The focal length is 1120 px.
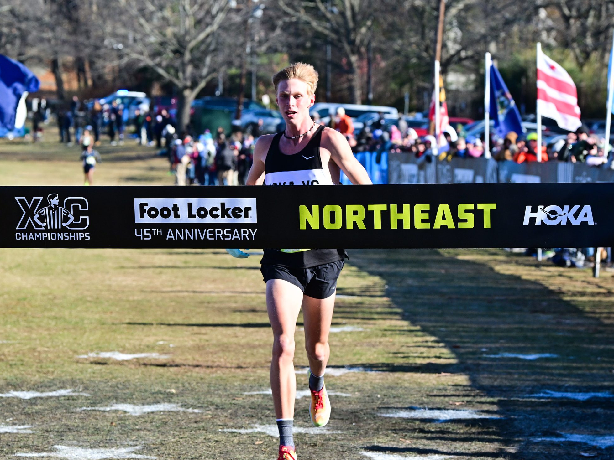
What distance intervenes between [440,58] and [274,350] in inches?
2008

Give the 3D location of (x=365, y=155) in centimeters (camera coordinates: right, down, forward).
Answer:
(155, -198, 3002)

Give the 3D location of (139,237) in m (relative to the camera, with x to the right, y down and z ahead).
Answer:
(-0.85, 0.04, 5.73)

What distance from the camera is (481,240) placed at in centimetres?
558

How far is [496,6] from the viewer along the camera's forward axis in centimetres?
5360

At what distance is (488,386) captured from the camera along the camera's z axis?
8.81 m

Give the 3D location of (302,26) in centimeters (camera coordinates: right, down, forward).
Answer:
(-25, -1143, 6309)

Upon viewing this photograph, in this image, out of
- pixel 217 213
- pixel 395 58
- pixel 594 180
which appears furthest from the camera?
pixel 395 58

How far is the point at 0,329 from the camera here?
11.6 meters

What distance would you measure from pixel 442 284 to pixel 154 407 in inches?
324

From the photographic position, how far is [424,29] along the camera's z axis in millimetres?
56537

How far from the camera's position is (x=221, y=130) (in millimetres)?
35045

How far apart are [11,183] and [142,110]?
23829 mm

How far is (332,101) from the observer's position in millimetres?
73360

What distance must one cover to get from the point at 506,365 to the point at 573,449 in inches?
112

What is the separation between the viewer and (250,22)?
189 feet

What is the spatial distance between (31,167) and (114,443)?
41364 millimetres

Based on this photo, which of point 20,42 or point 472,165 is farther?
point 20,42

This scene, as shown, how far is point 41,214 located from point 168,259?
541 inches

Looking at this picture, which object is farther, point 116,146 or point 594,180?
point 116,146

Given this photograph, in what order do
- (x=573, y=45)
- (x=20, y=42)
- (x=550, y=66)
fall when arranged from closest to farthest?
(x=550, y=66) < (x=573, y=45) < (x=20, y=42)

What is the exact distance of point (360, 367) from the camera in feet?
31.6

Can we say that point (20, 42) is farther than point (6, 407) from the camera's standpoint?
Yes
